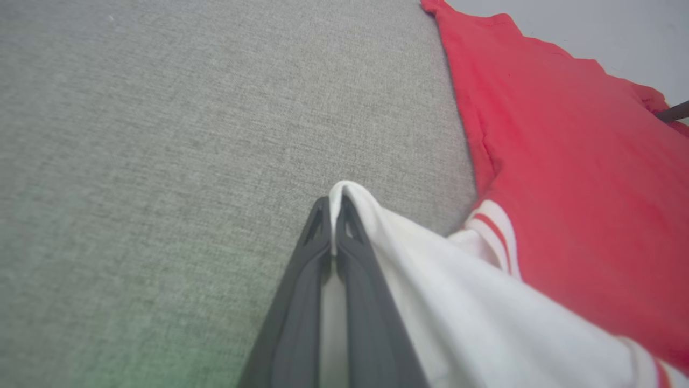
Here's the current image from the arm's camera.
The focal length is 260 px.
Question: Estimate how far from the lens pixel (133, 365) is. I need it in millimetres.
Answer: approximately 75 mm

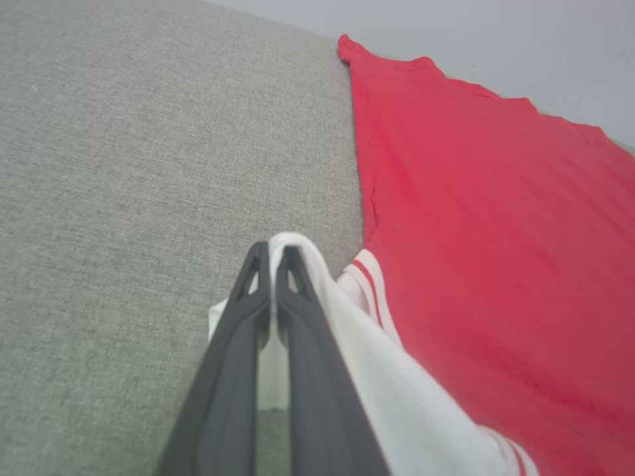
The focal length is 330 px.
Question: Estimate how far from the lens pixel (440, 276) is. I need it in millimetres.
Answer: approximately 187 mm

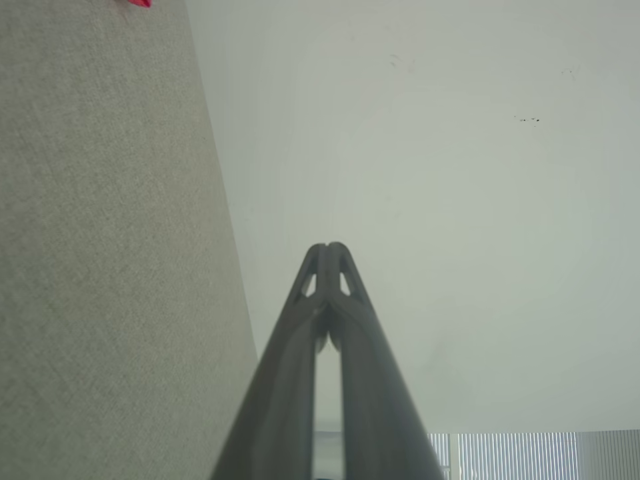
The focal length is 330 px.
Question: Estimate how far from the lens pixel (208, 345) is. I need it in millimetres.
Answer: approximately 338 mm

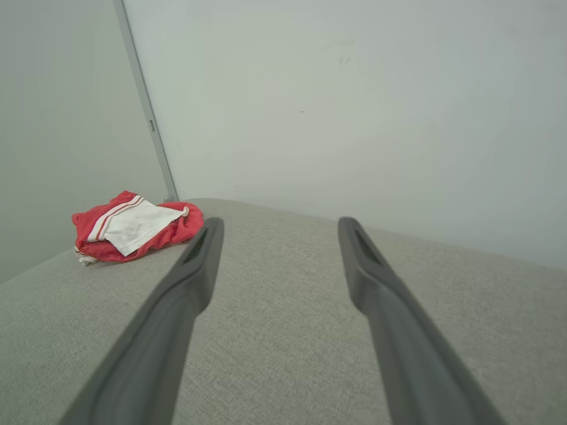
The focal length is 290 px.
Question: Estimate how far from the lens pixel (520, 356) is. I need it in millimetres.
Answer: approximately 224 mm

